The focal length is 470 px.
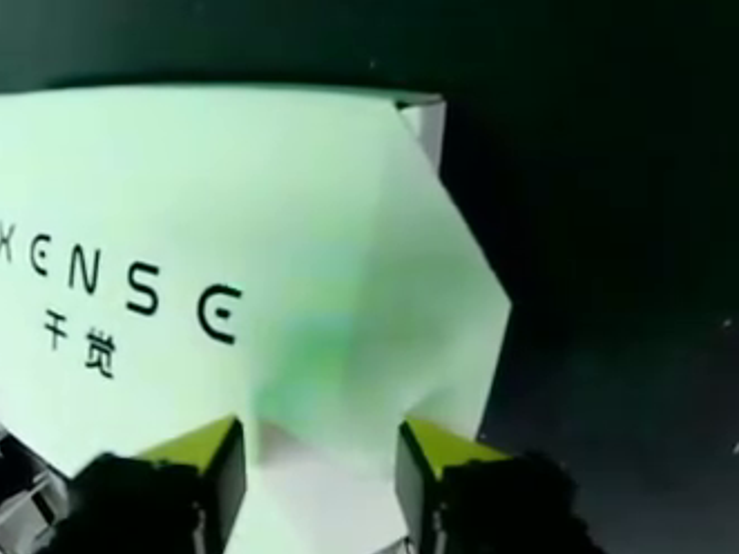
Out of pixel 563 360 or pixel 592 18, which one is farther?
pixel 563 360

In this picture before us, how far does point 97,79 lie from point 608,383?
9.68 inches

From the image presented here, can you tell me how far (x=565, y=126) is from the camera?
124mm

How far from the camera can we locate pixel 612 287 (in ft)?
0.453

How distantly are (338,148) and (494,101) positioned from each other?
5.1 centimetres

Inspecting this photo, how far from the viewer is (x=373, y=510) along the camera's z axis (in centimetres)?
13.1

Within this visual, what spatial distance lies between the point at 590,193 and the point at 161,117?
0.437 feet

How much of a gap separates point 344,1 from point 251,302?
9.7 cm

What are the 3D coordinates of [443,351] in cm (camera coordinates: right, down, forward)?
(1.9, 1.9, 11.8)

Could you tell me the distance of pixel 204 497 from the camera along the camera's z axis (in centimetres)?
7.8

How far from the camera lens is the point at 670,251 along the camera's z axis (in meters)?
0.126

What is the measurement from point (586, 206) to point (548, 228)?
0.046 ft

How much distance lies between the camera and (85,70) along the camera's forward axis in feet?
0.564

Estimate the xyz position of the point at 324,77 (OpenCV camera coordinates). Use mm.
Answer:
(-14, -65, 142)

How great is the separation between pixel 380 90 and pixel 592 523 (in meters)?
0.208

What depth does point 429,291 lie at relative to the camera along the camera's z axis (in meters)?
0.115

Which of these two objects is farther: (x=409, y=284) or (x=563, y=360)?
(x=563, y=360)

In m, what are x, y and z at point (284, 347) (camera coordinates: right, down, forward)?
(-0.023, 0.019, 0.125)

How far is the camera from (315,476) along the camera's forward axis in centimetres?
13.1

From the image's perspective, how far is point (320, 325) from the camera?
122mm

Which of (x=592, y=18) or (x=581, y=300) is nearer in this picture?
(x=592, y=18)
